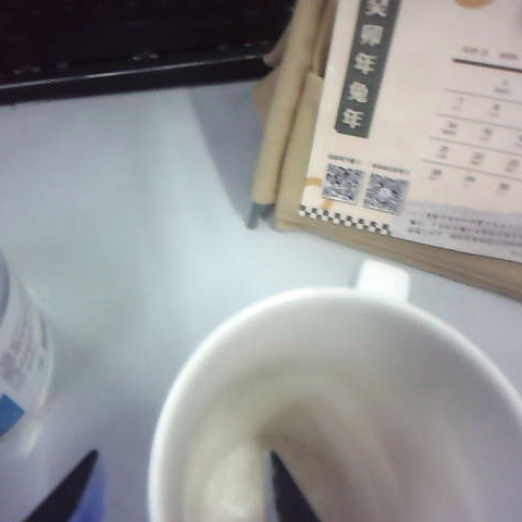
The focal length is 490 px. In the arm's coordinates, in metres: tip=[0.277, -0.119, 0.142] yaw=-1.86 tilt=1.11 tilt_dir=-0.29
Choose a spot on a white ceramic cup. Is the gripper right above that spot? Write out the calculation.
White ceramic cup: at (394, 423)
Spot straight below the gripper: (184, 466)
Offset right in the image ≈ 0.059 m
Offset up in the image ≈ 0.024 m
Image right, in the arm's axes = (cos(yaw), sin(yaw)) = (cos(-1.86), sin(-1.86)) = (-0.285, -0.958)
Image up, in the arm's axes = (-sin(yaw), cos(yaw)) = (0.958, -0.285)
Move = offset right × image right + offset up × image up = 0.059 × (-0.285, -0.958) + 0.024 × (0.958, -0.285) = (0.006, -0.063) m
New position = tip + move = (0.277, -0.119) + (0.006, -0.063) = (0.283, -0.182) m
Length of the move = √(0.006² + (-0.063)²) = 0.063 m
Lined up (within 0.02 m)? 0.063 ≥ 0.02, so no
